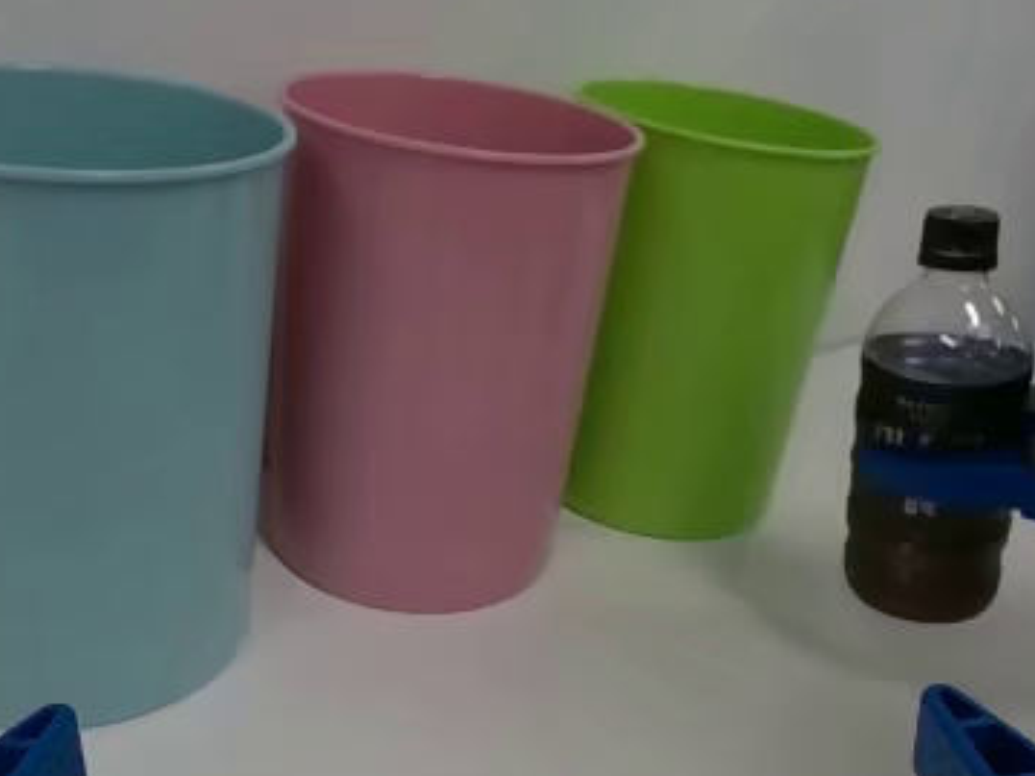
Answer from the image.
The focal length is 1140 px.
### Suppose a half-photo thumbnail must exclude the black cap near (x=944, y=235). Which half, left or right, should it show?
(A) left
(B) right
A

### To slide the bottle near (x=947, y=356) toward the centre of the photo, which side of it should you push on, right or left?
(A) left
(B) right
B

